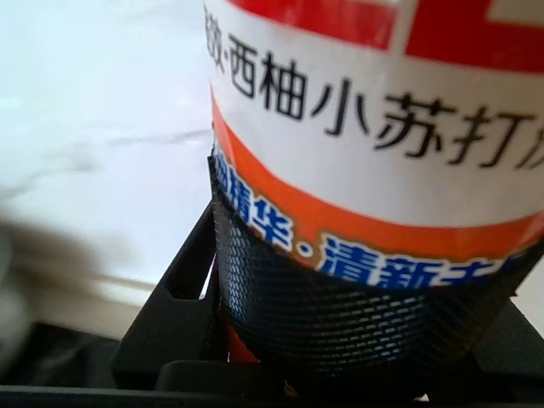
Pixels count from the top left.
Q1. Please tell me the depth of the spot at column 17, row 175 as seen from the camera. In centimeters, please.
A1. 41.3 centimeters

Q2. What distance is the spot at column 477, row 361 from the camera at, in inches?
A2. 2.7 inches

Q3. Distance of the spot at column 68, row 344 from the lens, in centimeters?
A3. 48.9 centimeters

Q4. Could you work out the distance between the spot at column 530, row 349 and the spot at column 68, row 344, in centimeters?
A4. 54.8 centimeters

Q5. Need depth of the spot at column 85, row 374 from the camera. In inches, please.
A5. 17.9 inches

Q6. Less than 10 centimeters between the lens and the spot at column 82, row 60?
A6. no

